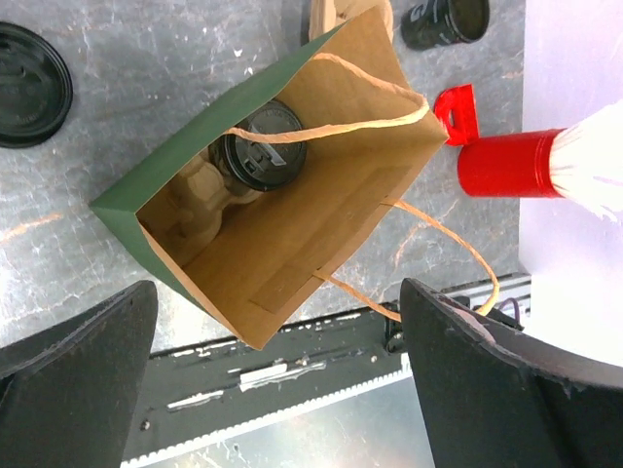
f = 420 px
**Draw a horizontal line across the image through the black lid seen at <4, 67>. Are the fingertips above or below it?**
below

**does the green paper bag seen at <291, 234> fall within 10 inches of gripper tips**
yes

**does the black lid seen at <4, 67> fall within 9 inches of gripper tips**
no

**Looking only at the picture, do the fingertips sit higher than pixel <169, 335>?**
yes

